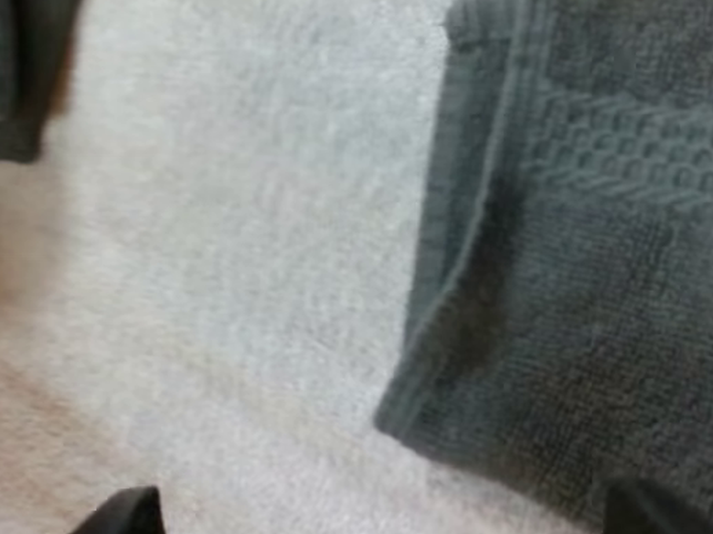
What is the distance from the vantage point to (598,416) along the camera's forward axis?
22.8 cm

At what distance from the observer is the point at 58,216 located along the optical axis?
1.141ft

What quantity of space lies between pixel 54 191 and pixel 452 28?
18.8cm

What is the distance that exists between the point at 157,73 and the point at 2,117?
76mm

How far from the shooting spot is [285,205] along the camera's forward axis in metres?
0.285

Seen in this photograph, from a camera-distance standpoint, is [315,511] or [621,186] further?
[315,511]

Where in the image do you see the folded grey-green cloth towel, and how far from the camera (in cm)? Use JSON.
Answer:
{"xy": [603, 255], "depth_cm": 22.9}

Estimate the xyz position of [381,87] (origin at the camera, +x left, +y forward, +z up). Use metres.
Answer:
(-0.008, 0.263, 0.056)

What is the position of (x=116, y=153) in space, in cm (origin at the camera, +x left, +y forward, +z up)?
(9.4, 32.8, 4.4)

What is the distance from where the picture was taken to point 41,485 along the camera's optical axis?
1.176 ft

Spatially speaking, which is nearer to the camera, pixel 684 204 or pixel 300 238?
pixel 684 204

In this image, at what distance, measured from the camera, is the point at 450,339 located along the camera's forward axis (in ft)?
0.823

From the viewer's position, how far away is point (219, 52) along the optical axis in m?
0.297

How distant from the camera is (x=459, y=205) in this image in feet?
0.810

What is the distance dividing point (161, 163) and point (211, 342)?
0.070m

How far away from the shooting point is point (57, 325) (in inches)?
13.81

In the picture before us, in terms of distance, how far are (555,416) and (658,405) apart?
0.028 meters
